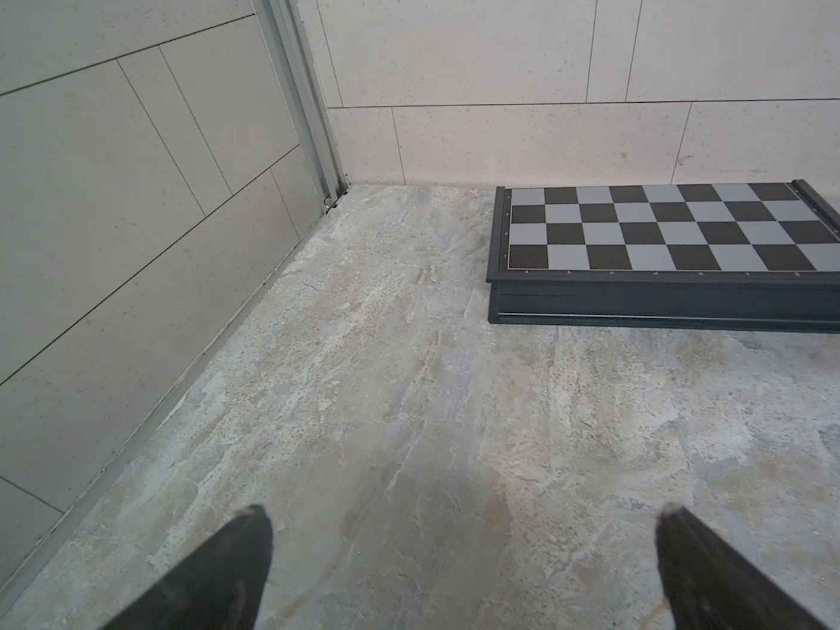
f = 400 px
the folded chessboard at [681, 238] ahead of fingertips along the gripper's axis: 21.0 centimetres
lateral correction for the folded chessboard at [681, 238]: right
